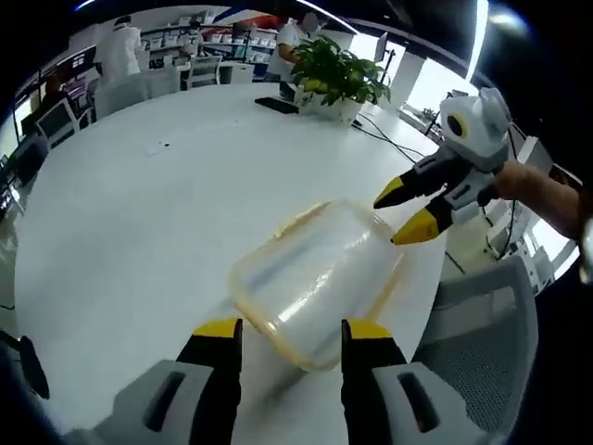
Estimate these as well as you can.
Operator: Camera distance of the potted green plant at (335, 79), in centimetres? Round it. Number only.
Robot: 51
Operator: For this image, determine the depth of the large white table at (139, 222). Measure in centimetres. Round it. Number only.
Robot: 22
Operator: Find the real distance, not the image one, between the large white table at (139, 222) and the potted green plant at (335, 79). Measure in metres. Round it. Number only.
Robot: 0.69
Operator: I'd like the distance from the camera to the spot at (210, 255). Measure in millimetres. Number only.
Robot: 219
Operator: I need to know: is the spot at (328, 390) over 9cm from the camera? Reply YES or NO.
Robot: YES
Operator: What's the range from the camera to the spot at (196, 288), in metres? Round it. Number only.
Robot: 0.19
